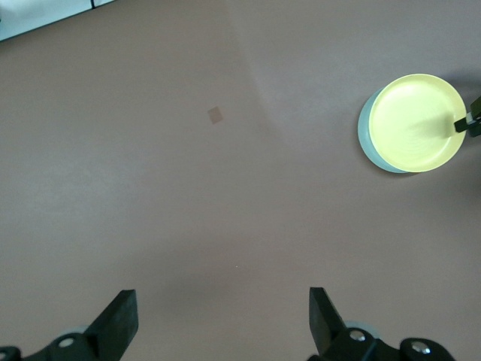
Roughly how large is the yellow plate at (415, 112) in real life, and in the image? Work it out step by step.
True size ~ 18.2 cm
Edges: (417, 74), (417, 171)
Size in pixels = 171 - 74 = 97 px
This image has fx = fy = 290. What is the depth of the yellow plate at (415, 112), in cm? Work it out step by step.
Distance = focal length * true size / size in pixels = 290 * 18.2 / 97 = 54.4 cm
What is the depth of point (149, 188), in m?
0.608
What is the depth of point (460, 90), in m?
0.575
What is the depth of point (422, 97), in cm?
55.7
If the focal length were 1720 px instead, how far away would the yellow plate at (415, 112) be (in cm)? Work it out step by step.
Distance = focal length * true size / size in pixels = 1720 * 18.2 / 97 = 322.7 cm
